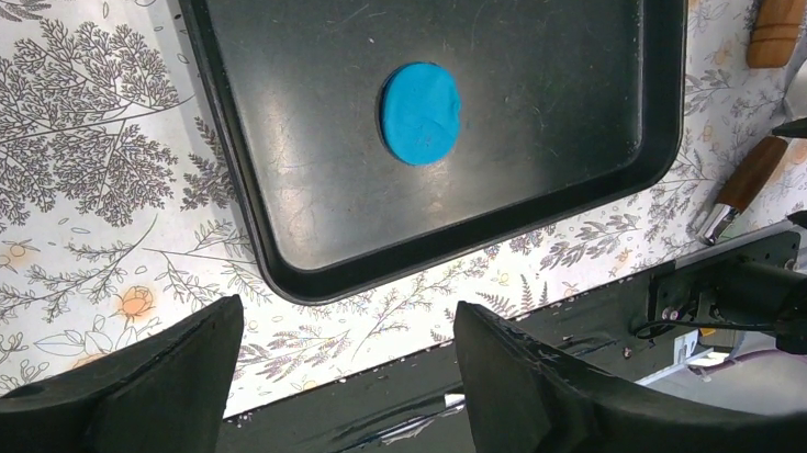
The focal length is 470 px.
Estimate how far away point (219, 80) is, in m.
0.262
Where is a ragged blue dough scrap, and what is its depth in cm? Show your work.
Location: (419, 120)
Edge pixels: (421, 63), (421, 165)
Size in the image = 165 - 63 = 102 px
True size ~ 6.5 cm
Depth = focal length * true size / size in the image = 470 * 6.5 / 102 = 30.0 cm
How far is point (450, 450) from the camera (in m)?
0.408
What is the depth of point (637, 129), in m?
0.383
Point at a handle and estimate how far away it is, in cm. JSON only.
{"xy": [779, 23], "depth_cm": 37.8}
